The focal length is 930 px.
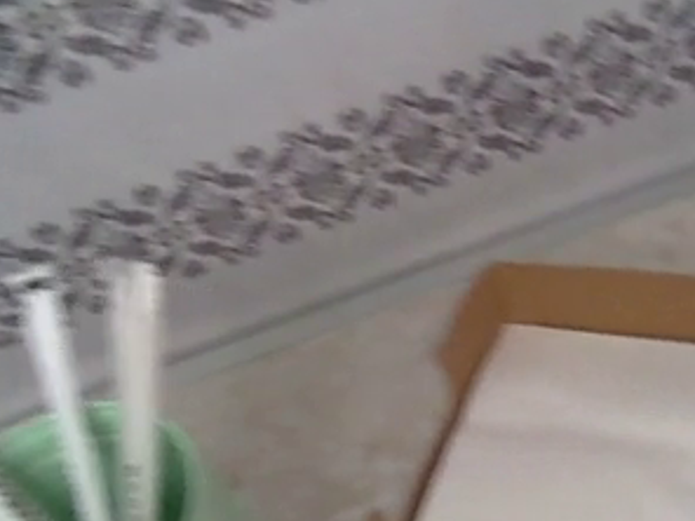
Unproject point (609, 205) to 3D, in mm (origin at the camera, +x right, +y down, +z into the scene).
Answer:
(165, -35, 576)

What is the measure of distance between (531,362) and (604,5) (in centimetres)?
20.0

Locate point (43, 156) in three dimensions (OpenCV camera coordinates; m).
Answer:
(-0.154, -0.052, 0.507)

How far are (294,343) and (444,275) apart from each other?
10.1 cm

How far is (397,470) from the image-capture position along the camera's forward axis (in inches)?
18.22

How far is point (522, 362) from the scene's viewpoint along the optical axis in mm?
465

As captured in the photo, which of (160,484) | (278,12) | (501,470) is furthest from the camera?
(278,12)

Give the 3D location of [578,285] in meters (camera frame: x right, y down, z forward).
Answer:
(0.115, 0.012, 0.453)

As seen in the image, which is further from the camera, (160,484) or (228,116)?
(228,116)

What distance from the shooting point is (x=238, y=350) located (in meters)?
0.58

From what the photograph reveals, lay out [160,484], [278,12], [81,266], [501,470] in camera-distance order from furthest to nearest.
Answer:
[81,266] > [278,12] > [501,470] > [160,484]

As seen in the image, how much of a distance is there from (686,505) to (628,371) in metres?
0.08

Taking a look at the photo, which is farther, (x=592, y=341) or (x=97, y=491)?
(x=592, y=341)

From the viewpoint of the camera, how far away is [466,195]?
568mm

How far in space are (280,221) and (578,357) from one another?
197 millimetres

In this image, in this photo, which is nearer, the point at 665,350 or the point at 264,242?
the point at 665,350

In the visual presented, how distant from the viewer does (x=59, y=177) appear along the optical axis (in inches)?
20.30

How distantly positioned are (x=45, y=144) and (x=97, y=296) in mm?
101

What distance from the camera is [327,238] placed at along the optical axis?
0.57 m

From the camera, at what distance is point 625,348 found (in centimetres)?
45.2

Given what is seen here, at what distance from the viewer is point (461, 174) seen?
0.56 metres

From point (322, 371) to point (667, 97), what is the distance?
0.861 ft

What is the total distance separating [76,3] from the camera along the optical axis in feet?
1.52
